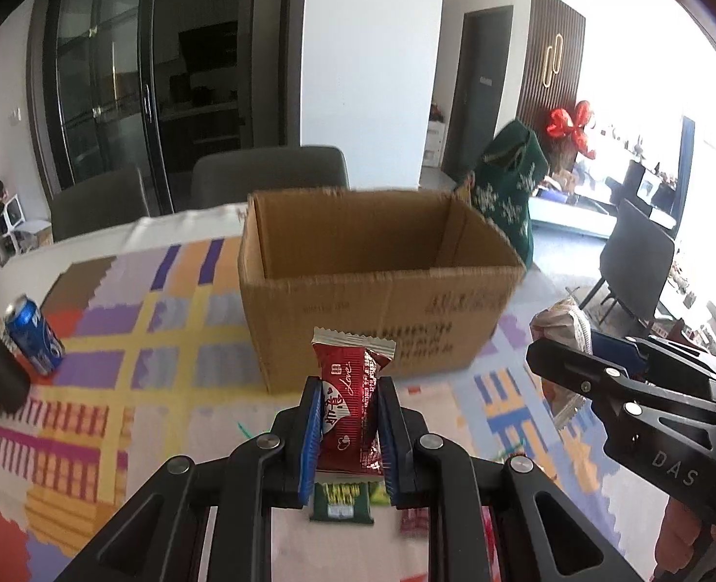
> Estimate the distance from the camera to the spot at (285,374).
25.8 centimeters.
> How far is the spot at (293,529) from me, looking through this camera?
18.5 centimeters.
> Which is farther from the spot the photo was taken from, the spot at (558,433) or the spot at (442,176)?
The spot at (442,176).
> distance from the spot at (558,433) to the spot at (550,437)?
1.4 centimeters.
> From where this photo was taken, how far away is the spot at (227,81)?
251.6 centimeters.
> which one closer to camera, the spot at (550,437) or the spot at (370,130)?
The spot at (550,437).
